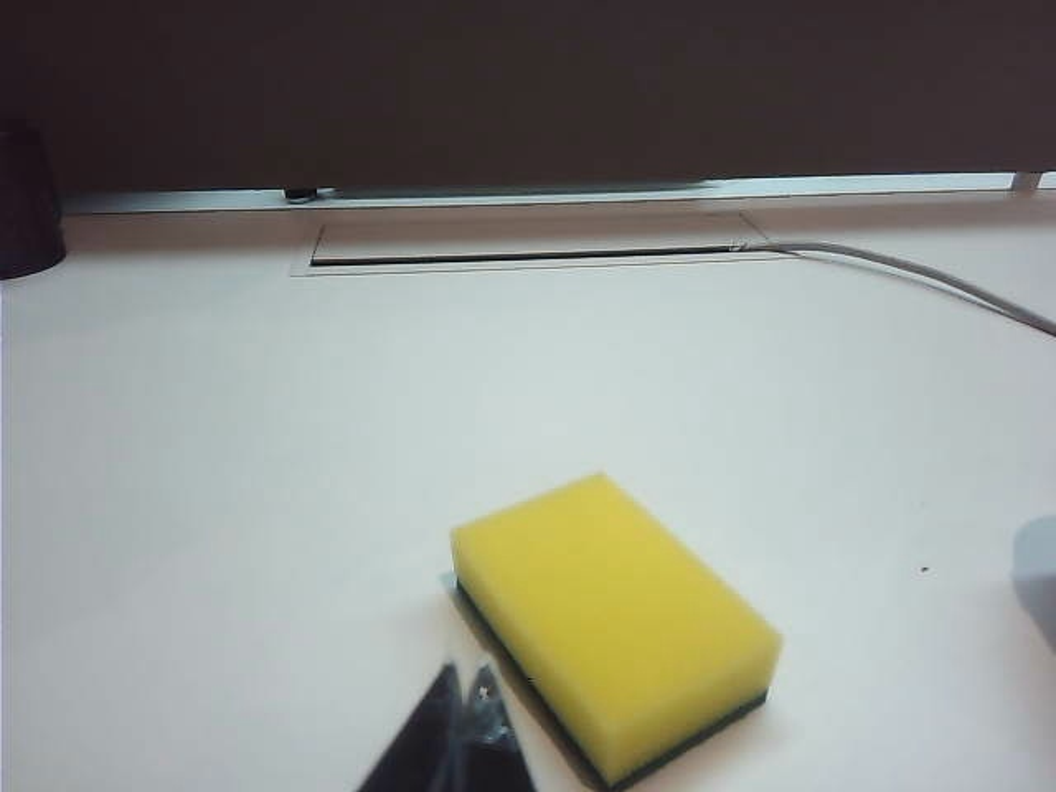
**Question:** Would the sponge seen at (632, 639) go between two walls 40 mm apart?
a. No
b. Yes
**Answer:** a. No

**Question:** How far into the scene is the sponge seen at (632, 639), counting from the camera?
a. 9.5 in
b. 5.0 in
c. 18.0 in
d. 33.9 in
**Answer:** a. 9.5 in

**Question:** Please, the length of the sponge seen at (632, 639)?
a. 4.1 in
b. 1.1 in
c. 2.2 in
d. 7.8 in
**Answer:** a. 4.1 in

